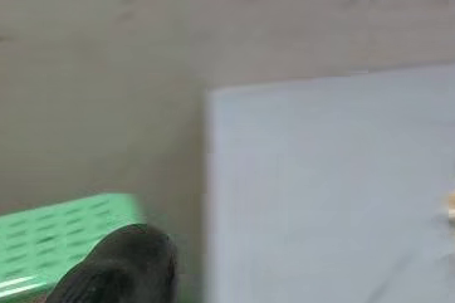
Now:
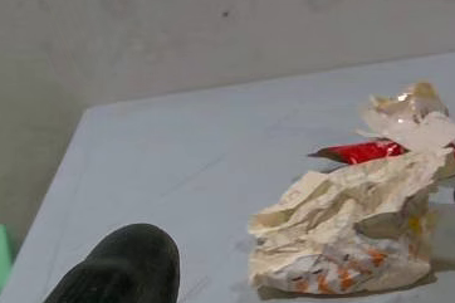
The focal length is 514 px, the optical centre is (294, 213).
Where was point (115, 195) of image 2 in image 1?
[280, 170]
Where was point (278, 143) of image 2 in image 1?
[426, 132]
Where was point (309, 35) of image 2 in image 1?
[432, 29]
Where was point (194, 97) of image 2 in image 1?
[316, 84]
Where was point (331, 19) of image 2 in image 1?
out of view
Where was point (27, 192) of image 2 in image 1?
[149, 166]
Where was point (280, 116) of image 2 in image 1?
[413, 106]
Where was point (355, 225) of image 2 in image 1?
out of view
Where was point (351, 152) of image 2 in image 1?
out of view
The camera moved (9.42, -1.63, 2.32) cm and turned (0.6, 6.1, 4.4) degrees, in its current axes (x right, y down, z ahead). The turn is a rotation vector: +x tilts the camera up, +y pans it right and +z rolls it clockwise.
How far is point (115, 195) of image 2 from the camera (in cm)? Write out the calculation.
Same point in image 1: (280, 170)
Lens distortion: small
Without the rotation = (280, 170) rotated by (-0.6, -6.1, -4.4) degrees = (222, 178)
Parallax in x = 222 - 115 = 107 px
Pixels from centre = 222 - 294 = -72 px
Depth = (focal length × move right - pixels from centre × move ahead) / parallax = (514 × 9.42 - (-72) × 2.32) / 107 = (4841.88 - (-167.04)) / 107 = 5008.92 / 107 = 46.8 cm
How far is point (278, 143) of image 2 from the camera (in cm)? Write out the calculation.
Same point in image 1: (426, 132)
Lens distortion: small
Without the rotation = (426, 132) rotated by (-0.6, -6.1, -4.4) degrees = (363, 132)
Parallax in x = 363 - 278 = 85 px
Pixels from centre = 363 - 294 = 69 px
Depth = (focal length × move right - pixels from centre × move ahead) / parallax = (514 × 9.42 - 69 × 2.32) / 85 = (4841.88 - 160.08) / 85 = 4681.8 / 85 = 55.1 cm
